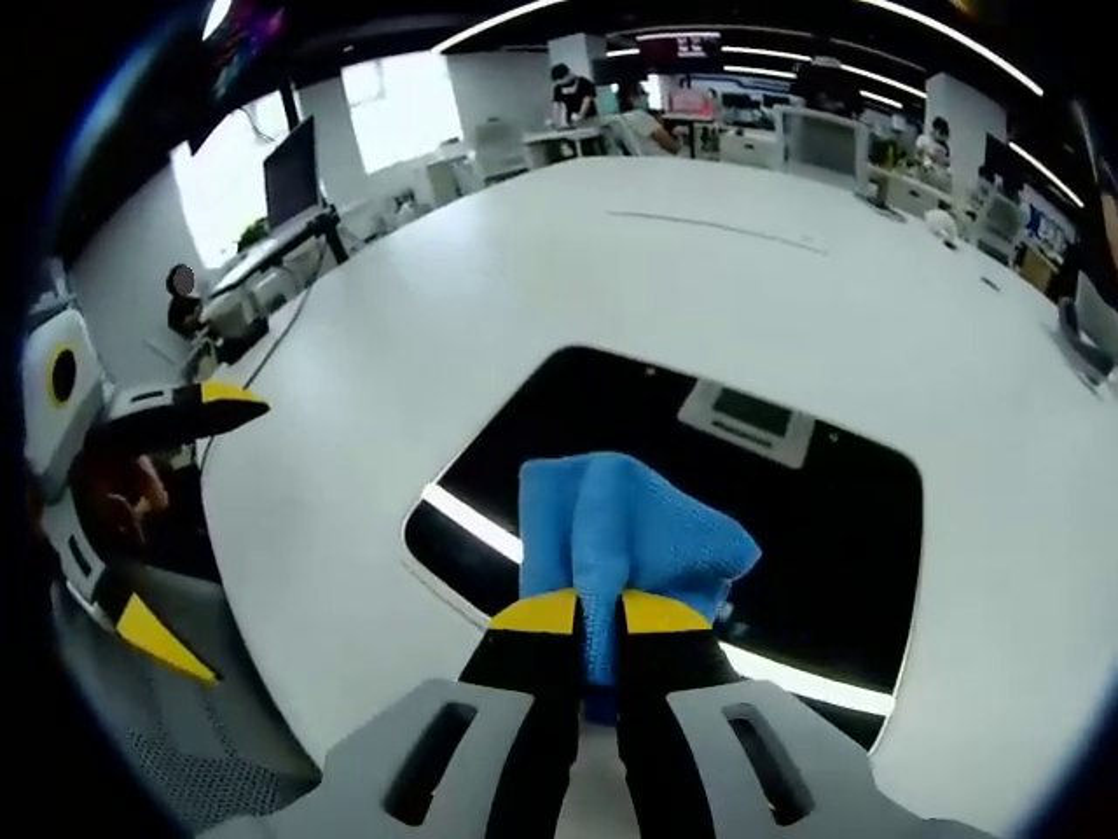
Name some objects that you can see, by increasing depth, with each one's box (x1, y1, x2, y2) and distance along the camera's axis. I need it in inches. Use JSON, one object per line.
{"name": "black glass scale", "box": [405, 348, 922, 748], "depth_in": 5.2}
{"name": "office chair", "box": [473, 119, 531, 185], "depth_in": 105.2}

